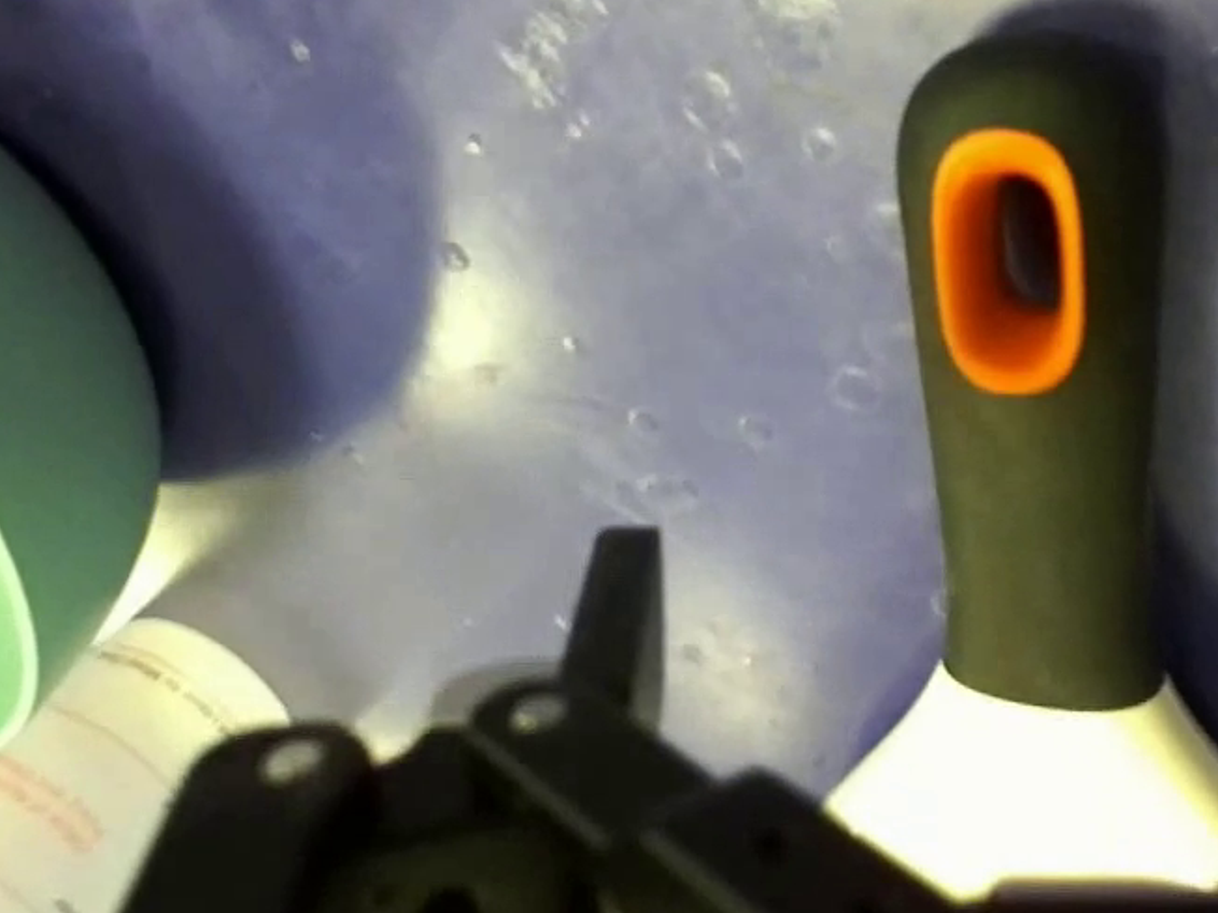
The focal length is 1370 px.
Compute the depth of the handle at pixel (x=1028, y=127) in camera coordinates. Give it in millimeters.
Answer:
Approx. 174 mm.
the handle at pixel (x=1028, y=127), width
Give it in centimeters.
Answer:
Approx. 3.3 cm.
